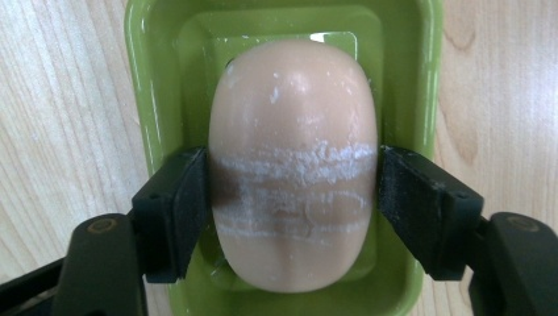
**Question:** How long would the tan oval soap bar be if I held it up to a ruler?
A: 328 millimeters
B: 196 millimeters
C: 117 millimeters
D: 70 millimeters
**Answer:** D

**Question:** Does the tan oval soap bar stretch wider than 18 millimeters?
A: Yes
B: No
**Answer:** A

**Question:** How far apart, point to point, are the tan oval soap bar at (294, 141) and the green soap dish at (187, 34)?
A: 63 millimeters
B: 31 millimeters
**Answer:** A

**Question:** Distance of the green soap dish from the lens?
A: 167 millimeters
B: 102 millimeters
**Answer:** B

